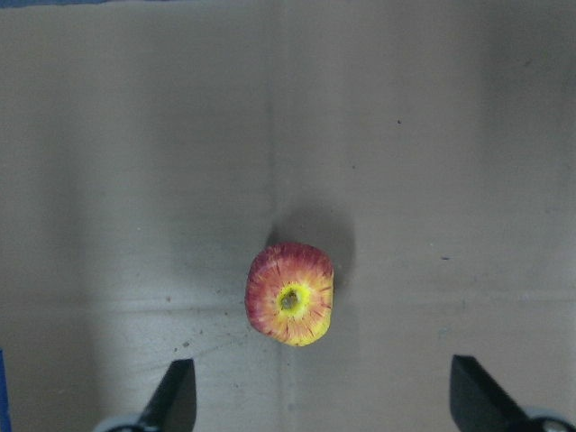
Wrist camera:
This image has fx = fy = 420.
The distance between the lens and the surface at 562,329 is 33 cm.
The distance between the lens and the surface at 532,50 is 31 cm.
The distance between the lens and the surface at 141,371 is 34 cm.
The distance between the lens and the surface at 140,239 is 33 cm.
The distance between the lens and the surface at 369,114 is 31 cm.
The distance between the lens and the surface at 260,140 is 32 cm.
